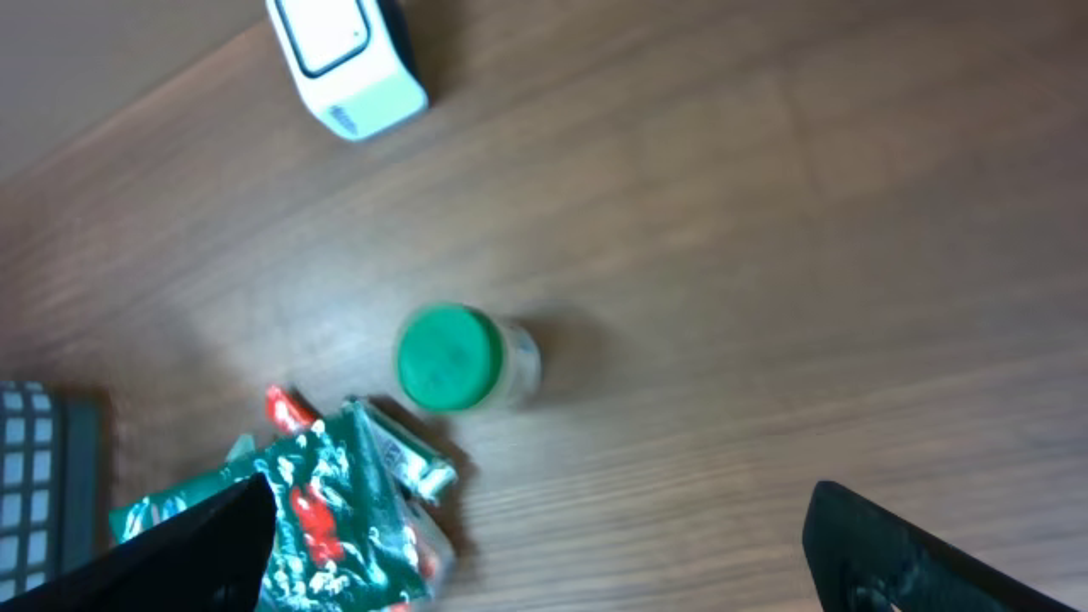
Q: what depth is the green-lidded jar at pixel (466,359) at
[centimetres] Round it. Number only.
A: 32
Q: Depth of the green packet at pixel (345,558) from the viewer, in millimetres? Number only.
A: 379
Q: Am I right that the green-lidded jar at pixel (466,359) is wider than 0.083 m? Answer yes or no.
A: no
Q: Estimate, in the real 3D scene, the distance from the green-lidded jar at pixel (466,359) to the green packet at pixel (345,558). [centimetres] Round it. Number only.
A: 18
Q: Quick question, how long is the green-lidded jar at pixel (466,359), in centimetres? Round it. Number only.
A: 10
